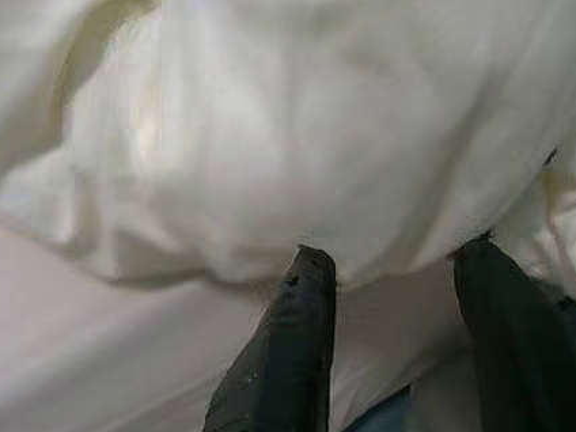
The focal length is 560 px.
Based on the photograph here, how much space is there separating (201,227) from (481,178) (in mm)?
58

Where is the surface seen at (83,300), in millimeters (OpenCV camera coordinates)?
(-69, 29, 193)

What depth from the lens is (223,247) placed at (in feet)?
0.388

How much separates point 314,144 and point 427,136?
0.018 m

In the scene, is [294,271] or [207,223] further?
[207,223]

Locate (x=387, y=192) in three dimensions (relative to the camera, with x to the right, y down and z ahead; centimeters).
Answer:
(1.7, -0.4, 9.1)

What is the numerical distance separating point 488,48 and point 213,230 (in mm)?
64

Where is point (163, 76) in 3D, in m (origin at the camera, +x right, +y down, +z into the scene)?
(-0.024, -0.027, 0.109)

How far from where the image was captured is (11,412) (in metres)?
0.208

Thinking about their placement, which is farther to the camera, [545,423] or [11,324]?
[11,324]

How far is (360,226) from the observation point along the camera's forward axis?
0.320 feet

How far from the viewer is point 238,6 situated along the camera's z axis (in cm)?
8.6

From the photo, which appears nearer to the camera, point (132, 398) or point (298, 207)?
point (298, 207)

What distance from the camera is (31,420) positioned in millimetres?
214

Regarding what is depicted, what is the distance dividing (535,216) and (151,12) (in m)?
0.132

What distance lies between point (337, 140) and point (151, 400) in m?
0.180

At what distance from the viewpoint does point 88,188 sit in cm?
15.2

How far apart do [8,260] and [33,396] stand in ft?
0.165

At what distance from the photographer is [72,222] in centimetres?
17.1

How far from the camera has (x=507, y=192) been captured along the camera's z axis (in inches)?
4.02

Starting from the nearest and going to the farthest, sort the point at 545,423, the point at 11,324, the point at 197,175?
the point at 545,423 < the point at 197,175 < the point at 11,324

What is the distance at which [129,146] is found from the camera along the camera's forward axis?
12.9cm

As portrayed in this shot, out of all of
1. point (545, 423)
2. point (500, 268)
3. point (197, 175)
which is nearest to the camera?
point (545, 423)
